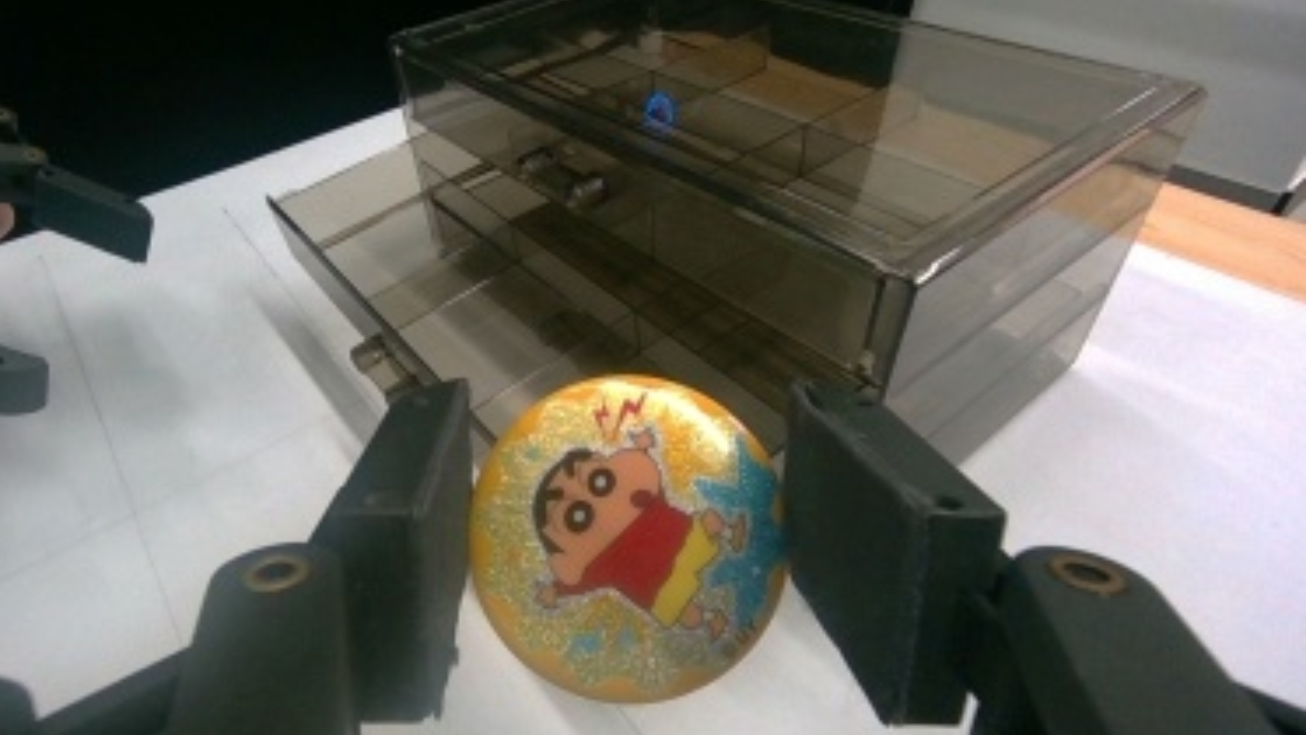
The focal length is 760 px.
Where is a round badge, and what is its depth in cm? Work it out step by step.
Location: (628, 547)
Edges: (626, 376), (626, 701)
Size in the image = 701 − 376 = 325 px
True size ≈ 3.7 cm
Distance = focal length × true size ÷ size in the image = 760 × 3.7 ÷ 325 = 8.7 cm
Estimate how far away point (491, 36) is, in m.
0.301
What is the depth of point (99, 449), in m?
0.294
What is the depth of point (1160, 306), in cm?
28.8
